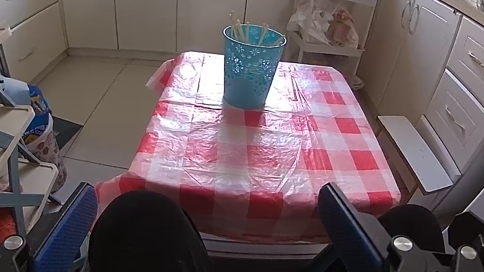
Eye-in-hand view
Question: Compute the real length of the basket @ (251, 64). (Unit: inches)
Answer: Around 7.7 inches.

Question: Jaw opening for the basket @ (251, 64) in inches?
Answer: Around 4.4 inches.

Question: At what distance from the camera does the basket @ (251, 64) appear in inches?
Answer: Around 21.5 inches.

